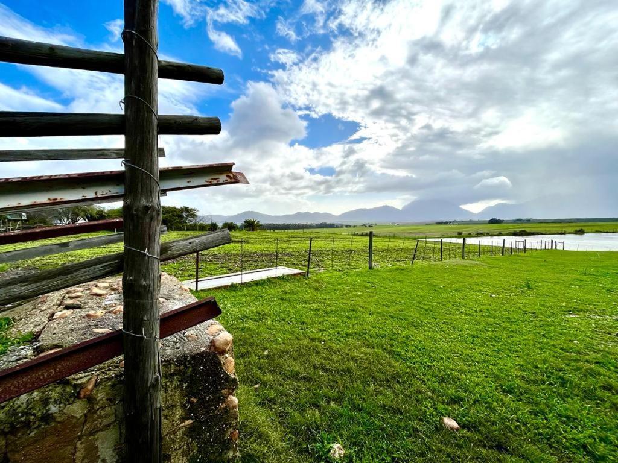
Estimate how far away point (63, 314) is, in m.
2.799
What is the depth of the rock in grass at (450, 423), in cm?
277.3
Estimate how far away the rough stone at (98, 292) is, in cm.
360.0
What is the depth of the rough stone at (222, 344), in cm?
253.3
